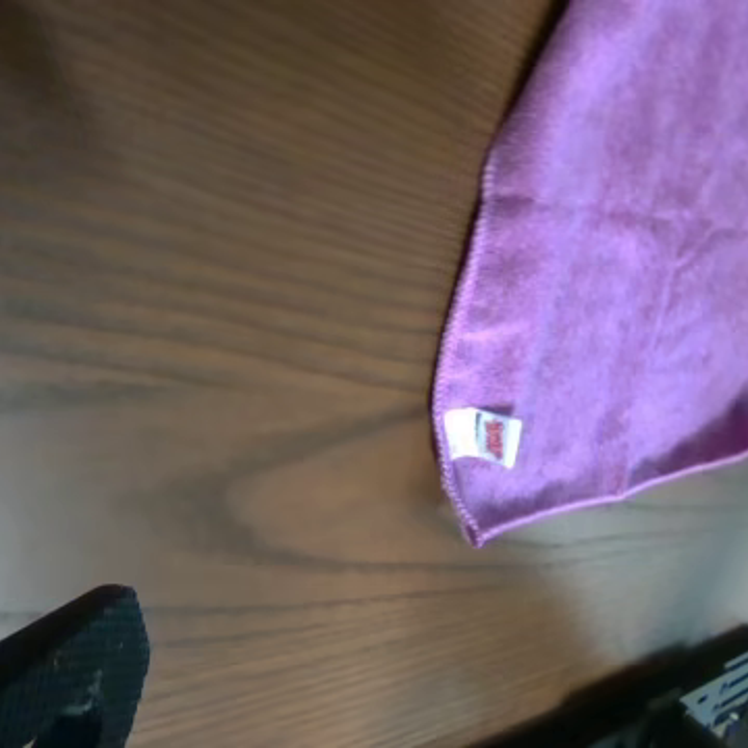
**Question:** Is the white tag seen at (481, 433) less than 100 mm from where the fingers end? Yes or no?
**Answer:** no

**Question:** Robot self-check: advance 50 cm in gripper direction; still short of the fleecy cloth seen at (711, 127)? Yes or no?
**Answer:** no

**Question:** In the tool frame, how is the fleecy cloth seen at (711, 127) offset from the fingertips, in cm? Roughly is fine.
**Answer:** Shift 13 cm right, 4 cm up and 27 cm forward.

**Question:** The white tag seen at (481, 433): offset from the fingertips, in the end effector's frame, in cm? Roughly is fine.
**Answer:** The fingertips will meet the white tag seen at (481, 433) after a gripper-frame move of 2 cm right, 7 cm down and 16 cm forward.

